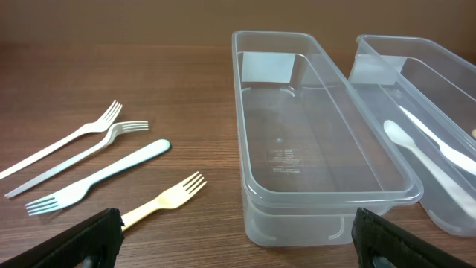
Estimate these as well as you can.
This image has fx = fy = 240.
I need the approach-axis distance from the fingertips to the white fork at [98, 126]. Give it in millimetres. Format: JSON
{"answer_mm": 237}

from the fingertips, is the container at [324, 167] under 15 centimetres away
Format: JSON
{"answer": false}

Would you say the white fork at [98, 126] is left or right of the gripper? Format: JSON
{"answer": "left"}

